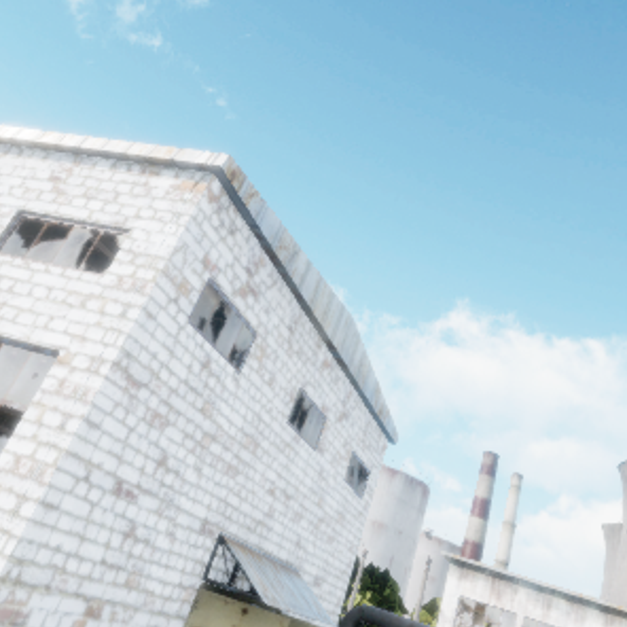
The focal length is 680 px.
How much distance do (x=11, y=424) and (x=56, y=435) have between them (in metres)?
24.0

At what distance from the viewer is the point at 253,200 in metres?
14.8

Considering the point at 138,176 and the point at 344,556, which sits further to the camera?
the point at 344,556

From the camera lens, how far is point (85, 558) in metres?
13.1

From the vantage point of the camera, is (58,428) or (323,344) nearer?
(58,428)

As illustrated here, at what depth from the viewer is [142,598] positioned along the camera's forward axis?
15.0 m

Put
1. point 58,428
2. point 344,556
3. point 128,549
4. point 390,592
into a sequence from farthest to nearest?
1. point 390,592
2. point 344,556
3. point 128,549
4. point 58,428

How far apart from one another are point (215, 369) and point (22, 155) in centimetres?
645

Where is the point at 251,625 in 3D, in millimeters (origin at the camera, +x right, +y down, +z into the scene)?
(-1307, 6964, 17995)

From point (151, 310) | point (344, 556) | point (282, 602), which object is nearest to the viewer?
point (151, 310)

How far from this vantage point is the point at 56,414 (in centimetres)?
1226

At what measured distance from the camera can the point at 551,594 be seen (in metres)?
45.8

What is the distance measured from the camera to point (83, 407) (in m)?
12.2

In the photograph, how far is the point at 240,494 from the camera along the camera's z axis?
18.0 m

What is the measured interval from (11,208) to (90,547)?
6.84 m

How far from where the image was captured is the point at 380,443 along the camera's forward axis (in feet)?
93.9

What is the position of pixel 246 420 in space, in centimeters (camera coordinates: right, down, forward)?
(-150, 234, 1746)

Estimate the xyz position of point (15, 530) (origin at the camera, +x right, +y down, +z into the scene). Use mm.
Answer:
(-4338, 3018, 11562)

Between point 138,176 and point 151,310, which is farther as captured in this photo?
point 138,176

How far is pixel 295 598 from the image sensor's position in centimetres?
1950

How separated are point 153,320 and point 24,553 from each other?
3930mm

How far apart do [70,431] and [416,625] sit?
2164 cm

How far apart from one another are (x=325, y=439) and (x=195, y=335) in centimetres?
927
